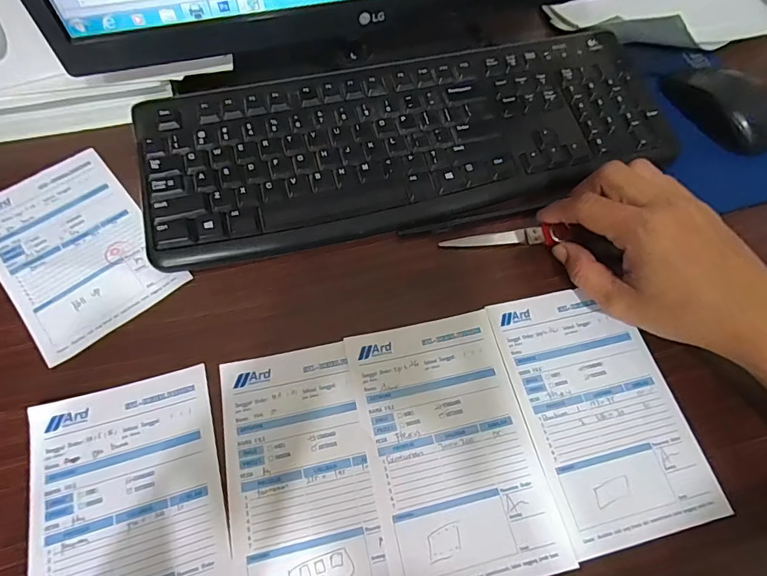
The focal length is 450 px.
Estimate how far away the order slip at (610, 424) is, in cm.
29.9
